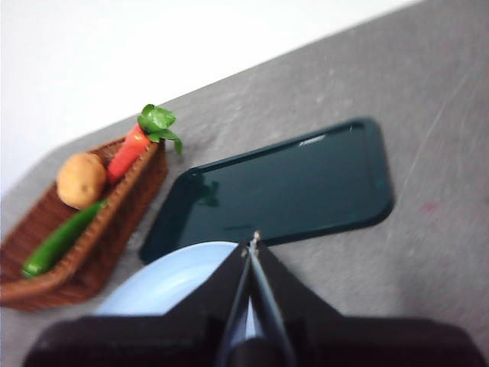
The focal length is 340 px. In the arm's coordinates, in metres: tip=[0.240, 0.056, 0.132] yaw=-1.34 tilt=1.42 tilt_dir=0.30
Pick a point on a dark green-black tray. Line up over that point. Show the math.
Dark green-black tray: at (279, 187)
Going straight down, the gripper lands: below the picture
Offset right in the picture ≈ -0.013 m
Offset up in the picture ≈ 0.207 m
Picture right, in the arm's axes = (cos(yaw), sin(yaw)) = (cos(-1.34), sin(-1.34)) = (0.229, -0.973)
Picture up, in the arm's axes = (-sin(yaw), cos(yaw)) = (0.973, 0.229)
Move = offset right × picture right + offset up × picture up = -0.013 × (0.229, -0.973) + 0.207 × (0.973, 0.229) = (0.198, 0.060) m
Goal = tip + move = (0.240, 0.056) + (0.198, 0.060) = (0.438, 0.116) m
Distance to move = √(0.198² + 0.060²) = 0.207 m
Lined up to begin with (within 0.02 m)? 0.207 ≥ 0.02, so no
